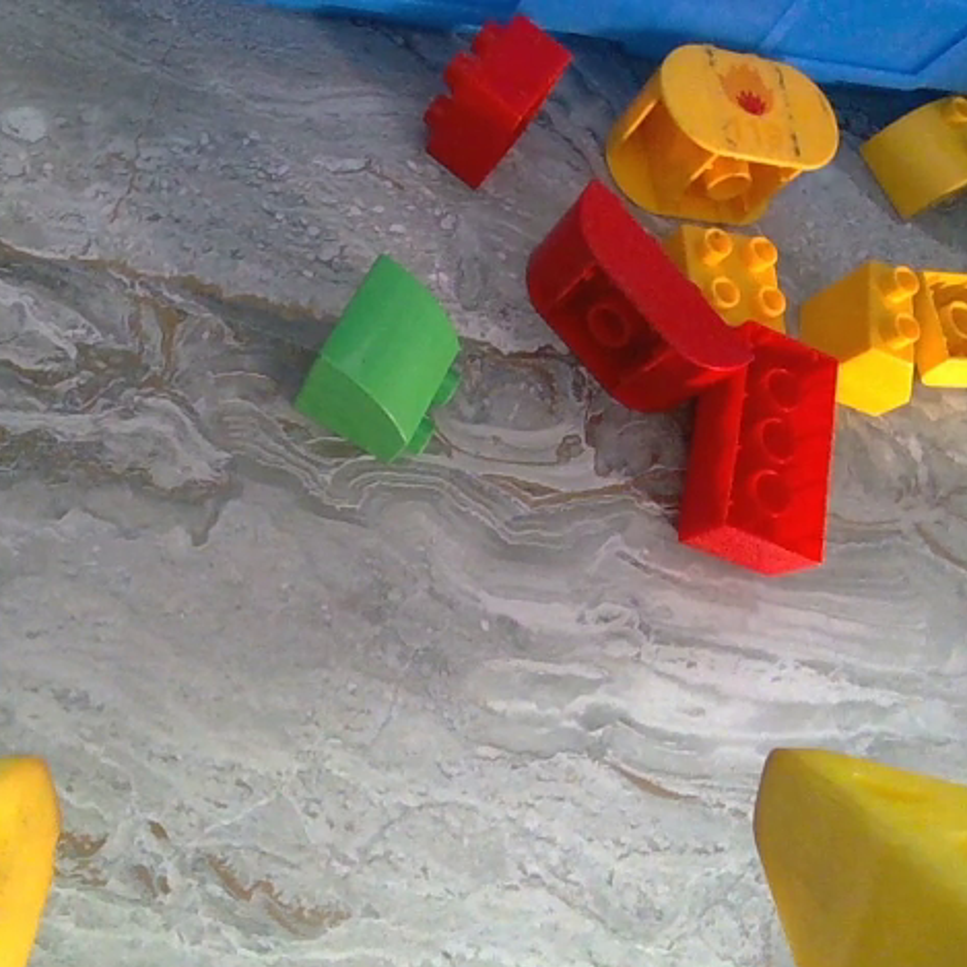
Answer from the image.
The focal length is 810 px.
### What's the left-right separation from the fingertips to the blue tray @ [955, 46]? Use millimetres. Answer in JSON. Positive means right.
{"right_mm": 181}

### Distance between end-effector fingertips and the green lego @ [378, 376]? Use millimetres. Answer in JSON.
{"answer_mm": 108}

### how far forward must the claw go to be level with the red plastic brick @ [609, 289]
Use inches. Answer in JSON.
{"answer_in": 5.8}

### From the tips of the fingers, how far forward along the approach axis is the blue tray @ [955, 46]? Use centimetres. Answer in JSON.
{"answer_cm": 23.3}

